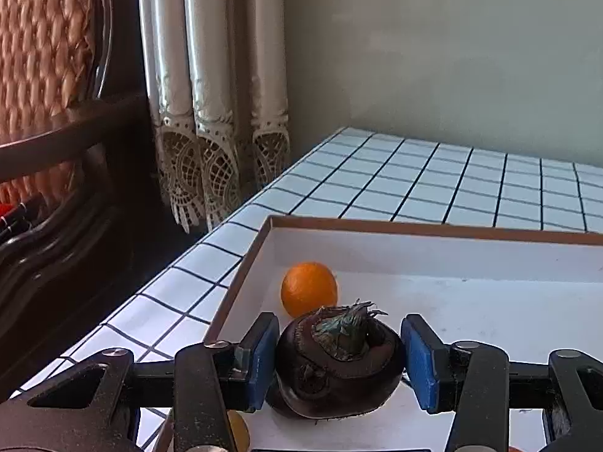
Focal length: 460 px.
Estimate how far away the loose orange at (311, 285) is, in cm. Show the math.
Real size: about 3.7 cm
Opposite edges: (279, 296), (335, 277)
Size in pixels = sqrt((335 - 279)^2 + (296 - 277)^2) = 59 px
Distance from the camera = focal length * real size / size in pixels = 460 * 3.7 / 59 = 28.8 cm
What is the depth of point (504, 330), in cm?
28.6
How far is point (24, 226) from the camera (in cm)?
61.8
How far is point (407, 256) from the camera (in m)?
0.337
